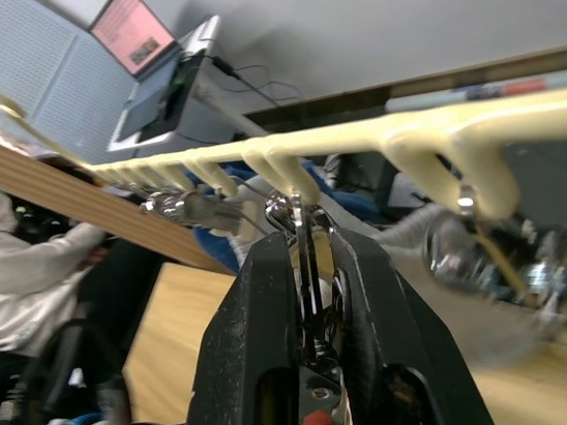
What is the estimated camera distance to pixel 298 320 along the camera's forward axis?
66 millimetres

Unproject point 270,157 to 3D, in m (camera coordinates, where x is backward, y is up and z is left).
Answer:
(-0.096, 0.013, 0.003)

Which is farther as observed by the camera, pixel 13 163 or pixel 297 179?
pixel 13 163

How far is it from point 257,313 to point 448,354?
3.1 centimetres

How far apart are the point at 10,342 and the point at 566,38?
1.573 m

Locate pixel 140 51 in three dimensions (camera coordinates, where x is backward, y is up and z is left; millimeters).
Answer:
(-1269, 518, 461)

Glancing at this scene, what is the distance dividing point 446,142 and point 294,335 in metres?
0.040

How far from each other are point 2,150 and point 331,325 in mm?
513

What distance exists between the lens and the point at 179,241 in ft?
1.953

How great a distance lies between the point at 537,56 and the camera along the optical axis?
96.2 centimetres

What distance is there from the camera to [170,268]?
664 mm

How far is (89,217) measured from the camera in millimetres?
524

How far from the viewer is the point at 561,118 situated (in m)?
0.066

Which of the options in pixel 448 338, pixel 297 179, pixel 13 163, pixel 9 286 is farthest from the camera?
pixel 9 286

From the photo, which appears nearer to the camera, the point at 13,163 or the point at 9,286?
the point at 13,163

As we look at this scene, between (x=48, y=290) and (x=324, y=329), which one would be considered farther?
(x=48, y=290)

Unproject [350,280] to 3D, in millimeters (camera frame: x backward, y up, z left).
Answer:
(-79, -13, -13)

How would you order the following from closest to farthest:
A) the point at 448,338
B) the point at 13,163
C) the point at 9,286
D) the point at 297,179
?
the point at 448,338 → the point at 297,179 → the point at 13,163 → the point at 9,286

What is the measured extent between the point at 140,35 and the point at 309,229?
4.345 ft

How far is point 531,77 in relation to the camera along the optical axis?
101.0 centimetres

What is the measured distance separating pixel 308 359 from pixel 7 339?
125.7 centimetres

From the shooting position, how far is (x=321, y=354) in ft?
0.277

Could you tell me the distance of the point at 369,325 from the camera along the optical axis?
67 millimetres
